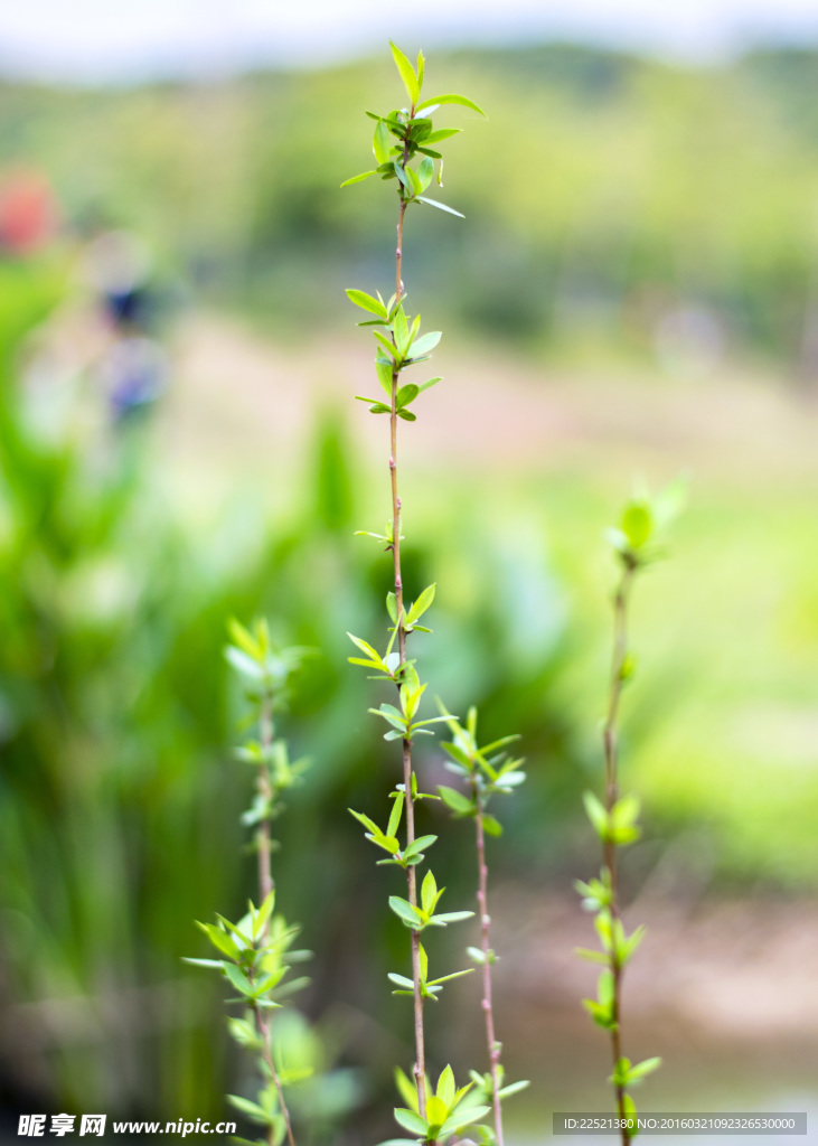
the slender twig at (403, 657) z-depth: 0.574 meters.
camera proximity the out-of-focus plant at (618, 805) vs the green leaf at (451, 100): The green leaf.
direct distance the slender twig at (403, 657)–the out-of-focus plant at (618, 805): 0.159 meters.
